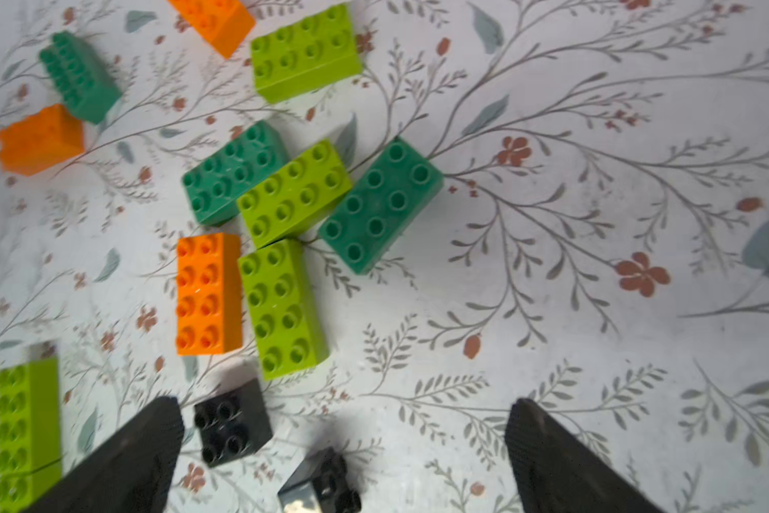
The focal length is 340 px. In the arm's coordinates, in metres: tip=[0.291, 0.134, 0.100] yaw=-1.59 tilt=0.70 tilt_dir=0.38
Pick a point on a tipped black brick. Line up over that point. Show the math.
Tipped black brick: pixel (324, 487)
Spot straight below the gripper: (400, 357)
Offset right in the picture ≈ -0.032 m
Offset up in the picture ≈ -0.051 m
Picture right, in the arm's axes = (cos(yaw), sin(yaw)) = (cos(-1.59), sin(-1.59)) = (-0.019, -1.000)
Picture up, in the arm's axes = (-sin(yaw), cos(yaw)) = (1.000, -0.019)
Move = offset right × picture right + offset up × picture up = -0.032 × (-0.019, -1.000) + (-0.051) × (1.000, -0.019) = (-0.050, 0.033) m
Target = tip + move = (0.291, 0.134) + (-0.050, 0.033) = (0.241, 0.167) m
Length of the move = √((-0.050)² + 0.033²) = 0.060 m
Lined up before the move (within 0.02 m)? 0.060 ≥ 0.02, so no
